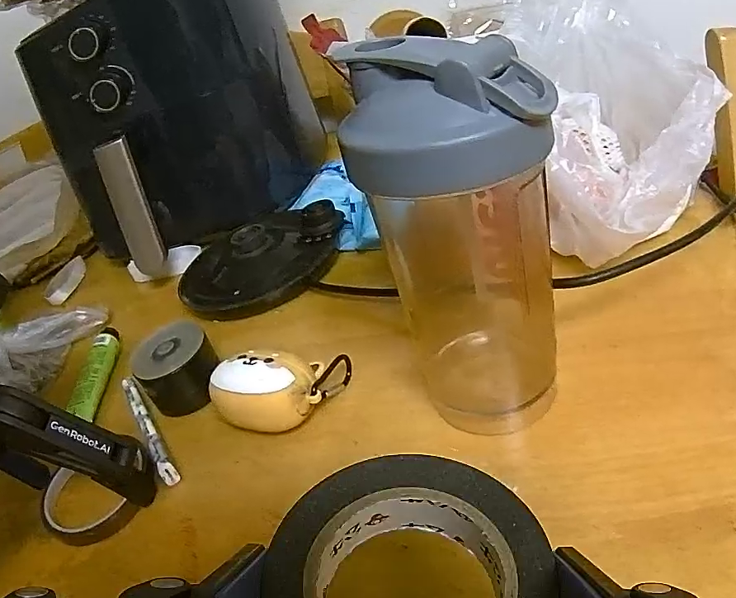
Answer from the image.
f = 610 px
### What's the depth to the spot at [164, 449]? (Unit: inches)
About 14.4 inches.

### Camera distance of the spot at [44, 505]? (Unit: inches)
The depth is 13.7 inches.

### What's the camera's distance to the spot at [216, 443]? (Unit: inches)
Around 14.5 inches.

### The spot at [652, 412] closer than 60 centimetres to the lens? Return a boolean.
true

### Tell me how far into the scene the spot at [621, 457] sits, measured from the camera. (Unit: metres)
Maybe 0.272 metres.

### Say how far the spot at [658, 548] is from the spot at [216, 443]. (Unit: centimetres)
Around 25.5 centimetres, point to point.

